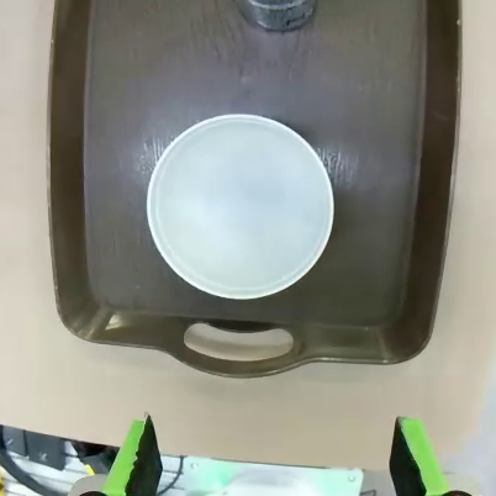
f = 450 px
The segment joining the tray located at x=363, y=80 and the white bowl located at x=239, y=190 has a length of 0.119m.
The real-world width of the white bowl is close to 0.115m.
